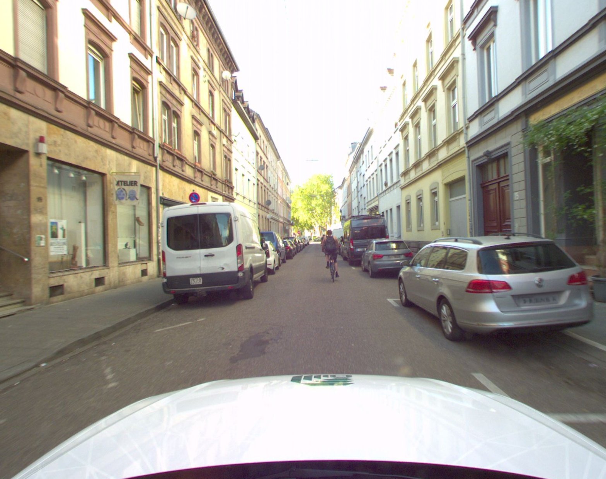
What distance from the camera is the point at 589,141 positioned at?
27.1 feet

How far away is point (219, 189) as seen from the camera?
2423cm

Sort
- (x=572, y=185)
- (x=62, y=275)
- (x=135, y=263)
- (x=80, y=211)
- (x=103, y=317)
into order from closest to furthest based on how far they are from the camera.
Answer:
(x=103, y=317), (x=572, y=185), (x=62, y=275), (x=80, y=211), (x=135, y=263)

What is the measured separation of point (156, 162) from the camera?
14714mm

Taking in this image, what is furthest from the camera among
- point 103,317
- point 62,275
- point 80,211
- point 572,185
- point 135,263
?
point 135,263

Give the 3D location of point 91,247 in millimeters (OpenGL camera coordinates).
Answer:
(-6326, -228, -11473)

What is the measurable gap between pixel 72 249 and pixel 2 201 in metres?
2.75

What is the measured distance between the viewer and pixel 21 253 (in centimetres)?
839

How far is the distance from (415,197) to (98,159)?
16.0 metres

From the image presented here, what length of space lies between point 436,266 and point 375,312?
1.85 meters

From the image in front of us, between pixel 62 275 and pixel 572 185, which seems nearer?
pixel 572 185

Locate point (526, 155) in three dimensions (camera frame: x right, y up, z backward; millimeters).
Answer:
(5951, 2204, -9698)

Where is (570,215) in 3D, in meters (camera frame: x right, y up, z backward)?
(6.05, 0.53, -8.24)

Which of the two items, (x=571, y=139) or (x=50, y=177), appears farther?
(x=50, y=177)

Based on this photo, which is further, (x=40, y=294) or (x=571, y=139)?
(x=40, y=294)

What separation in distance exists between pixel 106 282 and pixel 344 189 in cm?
6771

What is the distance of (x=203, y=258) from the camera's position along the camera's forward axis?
9.01 m

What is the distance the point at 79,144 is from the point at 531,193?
1205 cm

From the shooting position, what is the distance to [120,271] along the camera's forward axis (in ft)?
39.4

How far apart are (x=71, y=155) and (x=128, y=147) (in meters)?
3.06

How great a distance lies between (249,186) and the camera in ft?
117

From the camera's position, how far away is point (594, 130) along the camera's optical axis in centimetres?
688

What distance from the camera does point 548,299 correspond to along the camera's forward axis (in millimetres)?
4612
